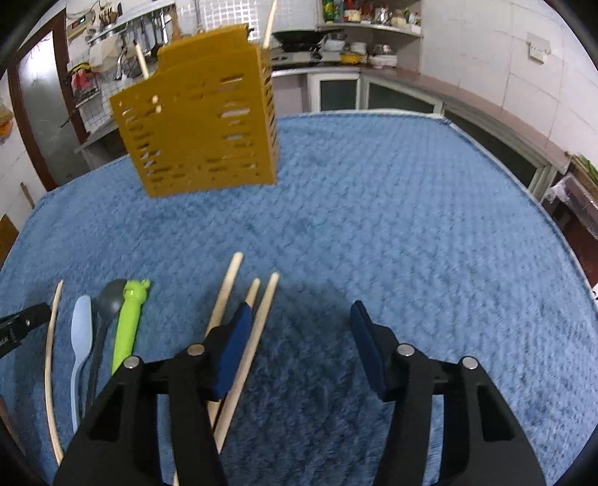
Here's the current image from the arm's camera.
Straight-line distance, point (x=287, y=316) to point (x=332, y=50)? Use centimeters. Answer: It's about 165.8 cm.
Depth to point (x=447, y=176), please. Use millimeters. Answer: Looks like 220 mm.
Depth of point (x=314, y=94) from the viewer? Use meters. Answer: Looks like 0.996 m.
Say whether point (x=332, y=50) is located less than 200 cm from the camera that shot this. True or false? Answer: True
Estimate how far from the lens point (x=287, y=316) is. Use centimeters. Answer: I'd estimate 13.0 cm.
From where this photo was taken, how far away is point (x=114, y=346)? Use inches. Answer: Roughly 4.4 in.
